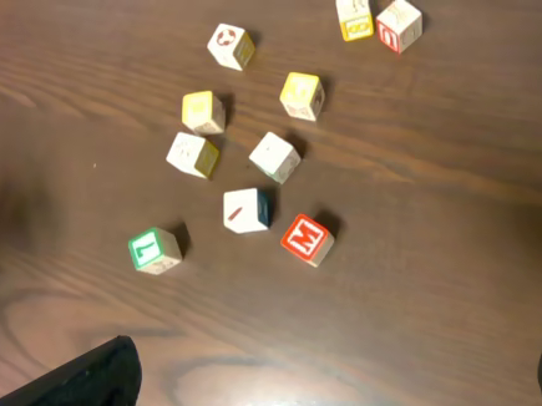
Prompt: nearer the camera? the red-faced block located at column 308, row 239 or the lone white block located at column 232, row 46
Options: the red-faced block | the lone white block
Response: the red-faced block

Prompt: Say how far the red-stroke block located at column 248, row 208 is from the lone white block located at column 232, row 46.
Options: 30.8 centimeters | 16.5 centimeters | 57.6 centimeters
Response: 16.5 centimeters

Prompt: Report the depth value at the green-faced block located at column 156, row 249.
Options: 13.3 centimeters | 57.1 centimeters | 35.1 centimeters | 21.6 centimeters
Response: 35.1 centimeters

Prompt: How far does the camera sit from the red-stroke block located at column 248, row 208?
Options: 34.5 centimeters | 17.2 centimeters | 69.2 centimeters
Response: 34.5 centimeters

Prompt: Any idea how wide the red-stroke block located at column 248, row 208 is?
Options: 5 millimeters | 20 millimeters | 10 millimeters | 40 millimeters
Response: 40 millimeters

